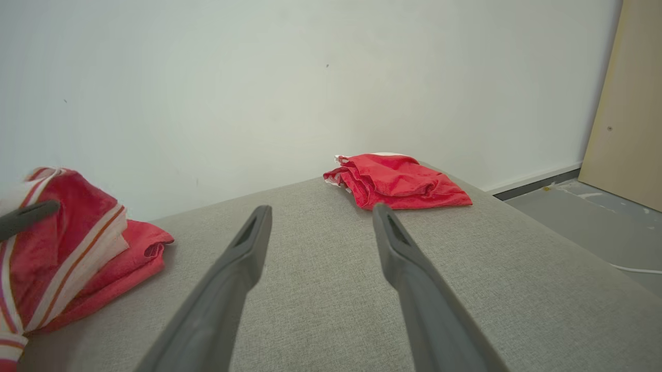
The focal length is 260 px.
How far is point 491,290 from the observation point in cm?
22.4

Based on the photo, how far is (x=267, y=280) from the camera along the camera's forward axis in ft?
0.868

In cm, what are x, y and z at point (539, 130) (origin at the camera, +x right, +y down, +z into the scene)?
(69.2, -18.1, 80.8)

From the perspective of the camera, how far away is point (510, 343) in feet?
0.597

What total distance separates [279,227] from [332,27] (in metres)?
0.472

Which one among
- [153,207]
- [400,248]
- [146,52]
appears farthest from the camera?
[153,207]

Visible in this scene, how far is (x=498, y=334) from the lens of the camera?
189 mm

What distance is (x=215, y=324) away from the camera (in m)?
0.063

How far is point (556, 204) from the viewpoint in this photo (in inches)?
33.44

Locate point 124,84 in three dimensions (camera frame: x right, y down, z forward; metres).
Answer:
(-0.425, -0.210, 0.513)

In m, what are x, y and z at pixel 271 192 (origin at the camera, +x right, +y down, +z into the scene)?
(-0.107, 0.013, 0.473)

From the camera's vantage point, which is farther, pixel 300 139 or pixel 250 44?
pixel 300 139

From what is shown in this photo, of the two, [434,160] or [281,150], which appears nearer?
[281,150]

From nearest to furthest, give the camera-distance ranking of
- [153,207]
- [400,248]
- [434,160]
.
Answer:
[400,248]
[153,207]
[434,160]

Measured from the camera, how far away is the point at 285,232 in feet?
1.103

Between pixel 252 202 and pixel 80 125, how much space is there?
434 millimetres

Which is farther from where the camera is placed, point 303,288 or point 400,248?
point 303,288

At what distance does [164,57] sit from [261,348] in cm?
57.9

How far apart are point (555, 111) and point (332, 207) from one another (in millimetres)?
887

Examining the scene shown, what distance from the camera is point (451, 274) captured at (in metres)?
0.244

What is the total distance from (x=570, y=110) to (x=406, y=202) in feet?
2.915

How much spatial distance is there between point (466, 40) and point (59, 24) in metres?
0.900

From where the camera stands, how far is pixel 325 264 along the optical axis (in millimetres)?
274
